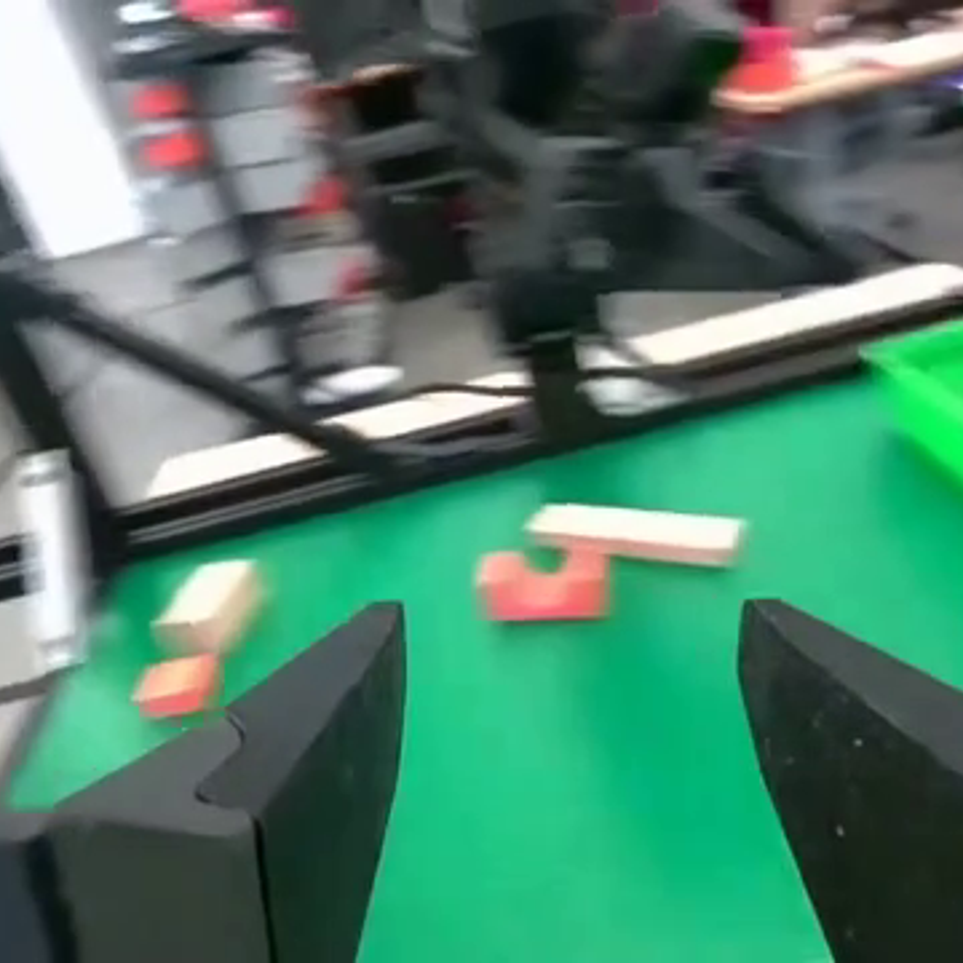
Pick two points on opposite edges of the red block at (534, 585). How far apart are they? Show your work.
True size ≈ 7.2 cm
Edge pixels: (477, 585), (608, 585)
Size in pixels = 608 - 477 = 131 px
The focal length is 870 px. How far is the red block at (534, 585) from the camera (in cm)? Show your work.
Distance from the camera = focal length * true size / size in pixels = 870 * 7.2 / 131 = 47.8 cm
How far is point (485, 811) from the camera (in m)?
0.38
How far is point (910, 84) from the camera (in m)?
2.10
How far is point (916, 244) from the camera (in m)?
2.98
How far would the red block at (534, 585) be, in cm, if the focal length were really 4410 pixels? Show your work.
Distance from the camera = focal length * true size / size in pixels = 4410 * 7.2 / 131 = 242.4 cm
